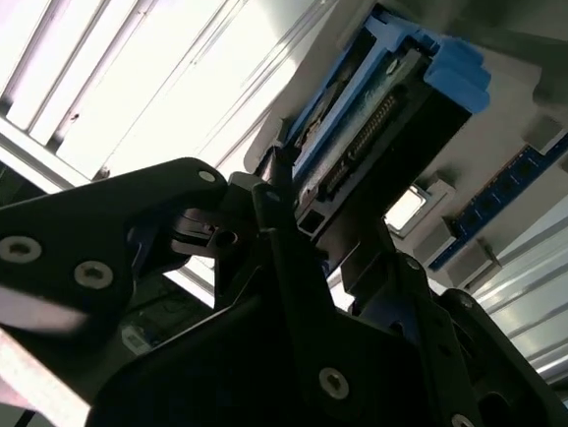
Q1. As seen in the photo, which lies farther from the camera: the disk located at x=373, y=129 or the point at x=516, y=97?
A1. the point at x=516, y=97

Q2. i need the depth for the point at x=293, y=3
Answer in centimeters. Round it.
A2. 24 cm

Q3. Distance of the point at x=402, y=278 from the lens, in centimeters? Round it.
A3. 11 cm

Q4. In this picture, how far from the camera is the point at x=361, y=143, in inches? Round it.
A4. 5 in

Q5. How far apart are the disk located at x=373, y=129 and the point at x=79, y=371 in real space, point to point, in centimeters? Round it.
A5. 10 cm

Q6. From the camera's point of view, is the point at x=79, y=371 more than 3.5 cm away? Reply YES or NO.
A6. YES

